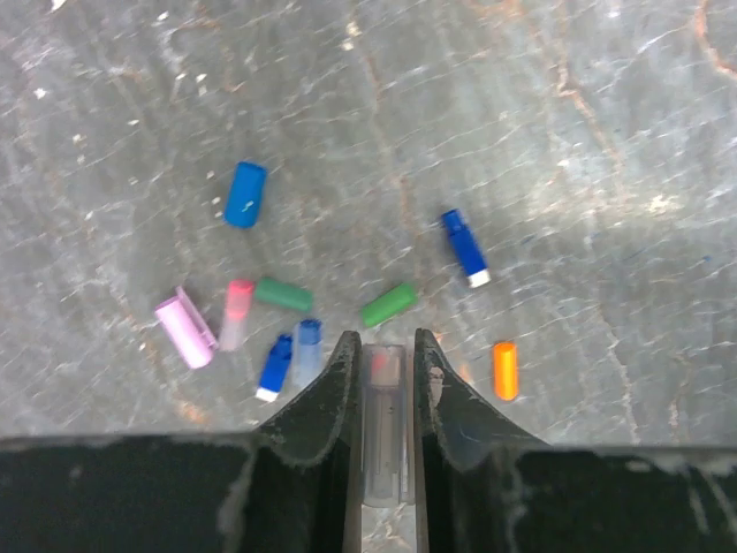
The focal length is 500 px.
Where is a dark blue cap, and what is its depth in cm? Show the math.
Pixel: (274, 366)
Opposite edges: (264, 400), (287, 333)
Apparent span = √((287 - 264)² + (400 - 333)²) = 71 px
Physical span ≈ 4.2 cm
Depth = focal length · physical span / apparent span = 500 · 4.2 / 71 = 29.6 cm
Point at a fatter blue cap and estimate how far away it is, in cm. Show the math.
Pixel: (244, 192)
Opposite edges: (237, 227), (253, 163)
Apparent span = √((253 - 237)² + (227 - 163)²) = 66 px
Physical span ≈ 3.4 cm
Depth = focal length · physical span / apparent span = 500 · 3.4 / 66 = 25.8 cm
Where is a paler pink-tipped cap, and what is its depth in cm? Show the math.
Pixel: (236, 313)
Opposite edges: (231, 349), (242, 279)
Apparent span = √((242 - 231)² + (349 - 279)²) = 71 px
Physical span ≈ 4.0 cm
Depth = focal length · physical span / apparent span = 500 · 4.0 / 71 = 28.2 cm
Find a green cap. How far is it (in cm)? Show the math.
Pixel: (390, 304)
Opposite edges: (362, 321), (414, 289)
Apparent span = √((414 - 362)² + (321 - 289)²) = 61 px
Physical span ≈ 3.4 cm
Depth = focal length · physical span / apparent span = 500 · 3.4 / 61 = 27.9 cm
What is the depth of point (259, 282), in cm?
27.1
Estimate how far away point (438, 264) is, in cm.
26.9
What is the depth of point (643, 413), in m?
0.292
